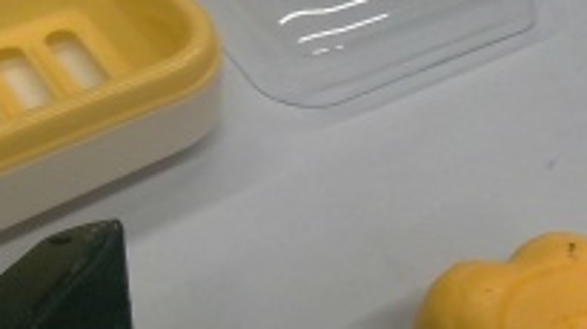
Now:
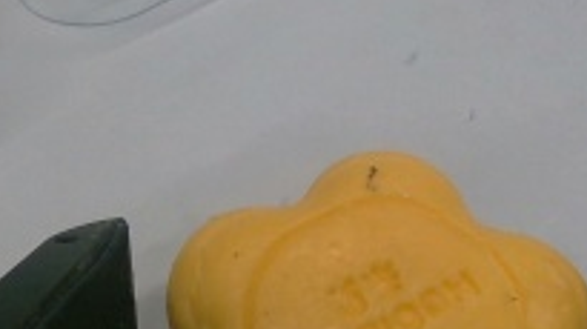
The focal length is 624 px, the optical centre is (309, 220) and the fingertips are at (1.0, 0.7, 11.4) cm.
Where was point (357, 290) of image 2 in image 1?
[571, 324]
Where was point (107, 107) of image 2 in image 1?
[324, 172]
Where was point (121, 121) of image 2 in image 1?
[336, 184]
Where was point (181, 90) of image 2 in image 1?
[380, 166]
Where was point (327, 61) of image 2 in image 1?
[488, 159]
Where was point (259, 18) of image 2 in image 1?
[435, 119]
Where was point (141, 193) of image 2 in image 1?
[354, 240]
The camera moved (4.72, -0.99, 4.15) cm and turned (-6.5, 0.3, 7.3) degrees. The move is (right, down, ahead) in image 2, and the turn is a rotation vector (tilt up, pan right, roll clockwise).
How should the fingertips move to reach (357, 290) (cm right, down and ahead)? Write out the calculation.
Same point in image 1: (571, 324)
Lens distortion: small
Without the rotation = (571, 324) rotated by (6.5, -0.3, -7.3) degrees = (571, 219)
Disparity in x = 571 - 357 = 214 px
Pixels from centre = 571 - 309 = 262 px
Depth = (focal length * move right - pixels from centre * move ahead) / disparity = (624 * 4.72 - 262 * 4.15) / 214 = (2945.28 - 1087.3) / 214 = 1857.98 / 214 = 8.7 cm
Right of the camera = (x - centre x) * depth / focal length = (357 - 309) * 8.7 / 624 = 0.7 cm
Down from the camera = (y - centre y) * depth / focal length = (290 - 220) * 8.7 / 624 = 1.0 cm
From the fingertips = (right, down, depth) - fingertips = (0.7, 1.0, 8.7) - (1.0, 0.7, 11.4) = (-0.3, 0.3, -2.7) cm
Is that point where the fingertips would close? maybe
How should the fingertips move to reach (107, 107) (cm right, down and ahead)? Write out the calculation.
Same point in image 1: (324, 172)
Lens distortion: small
Without the rotation = (324, 172) rotated by (6.5, -0.3, -7.3) degrees = (310, 99)
Disparity in x = 310 - 107 = 203 px
Pixels from centre = 310 - 309 = 1 px
Depth = (focal length * move right - pixels from centre * move ahead) / disparity = (624 * 4.72 - 1 * 4.15) / 203 = (2945.28 - 4.15) / 203 = 2941.13 / 203 = 14.5 cm
Right of the camera = (x - centre x) * depth / focal length = (107 - 309) * 14.5 / 624 = -4.7 cm
Down from the camera = (y - centre y) * depth / focal length = (107 - 220) * 14.5 / 624 = -2.6 cm
From the fingertips = (right, down, depth) - fingertips = (-4.7, -2.6, 14.5) - (1.0, 0.7, 11.4) = (-5.7, -3.3, 3.1) cm
Is that point where the fingertips would close? no
